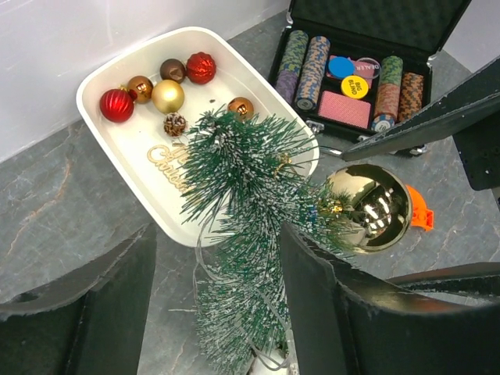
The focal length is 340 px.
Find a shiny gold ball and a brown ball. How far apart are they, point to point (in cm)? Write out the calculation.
Shiny gold ball: at (140, 85), depth ≈ 59.2 cm
Brown ball: at (172, 69), depth ≈ 60.5 cm
Offset in the image plane ≈ 6.3 cm
Depth offset = 60.5 - 59.2 = 1.3 cm
Distance = sqrt(offset in the image plane^2 + depth offset^2) = sqrt(6.3^2 + 1.3^2) = 6.4 cm
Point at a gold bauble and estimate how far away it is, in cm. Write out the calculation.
Location: (167, 90)
Edge pixels: (151, 96), (183, 96)
Size in the image = 183 - 151 = 32 px
Real size ≈ 5.5 cm
Depth = focal length * real size / size in the image = 340 * 5.5 / 32 = 58.4 cm
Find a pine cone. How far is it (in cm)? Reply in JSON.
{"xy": [174, 121], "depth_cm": 57.4}
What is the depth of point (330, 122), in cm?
59.0
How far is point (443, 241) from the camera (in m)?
0.554
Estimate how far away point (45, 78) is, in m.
0.510
